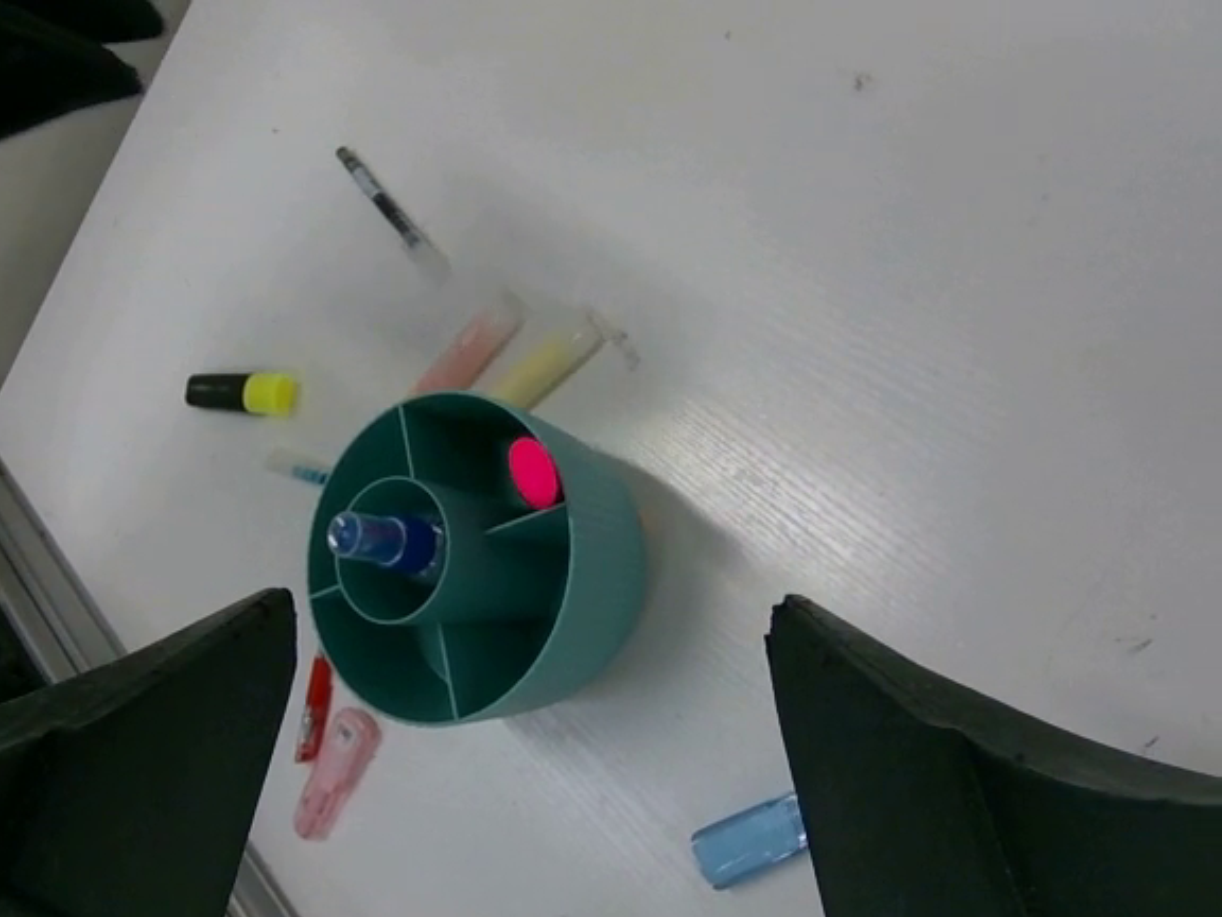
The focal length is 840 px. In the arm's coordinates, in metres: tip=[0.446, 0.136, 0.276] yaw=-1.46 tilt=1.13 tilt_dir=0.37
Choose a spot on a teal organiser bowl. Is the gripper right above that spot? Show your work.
Teal organiser bowl: at (531, 606)
Where the gripper would land: (830, 646)
Offset right in the picture ≈ -0.128 m
Offset up in the picture ≈ 0.019 m
Picture right, in the arm's axes = (cos(yaw), sin(yaw)) = (cos(-1.46), sin(-1.46)) = (0.111, -0.994)
Picture up, in the arm's axes = (-sin(yaw), cos(yaw)) = (0.994, 0.111)
Move = offset right · picture right + offset up · picture up = -0.128 · (0.111, -0.994) + 0.019 · (0.994, 0.111) = (0.005, 0.129) m
Goal = tip + move = (0.446, 0.136) + (0.005, 0.129) = (0.451, 0.265) m
Distance to move = √(0.005² + 0.129²) = 0.129 m
Lined up (within 0.02 m)? 0.129 ≥ 0.02, so no
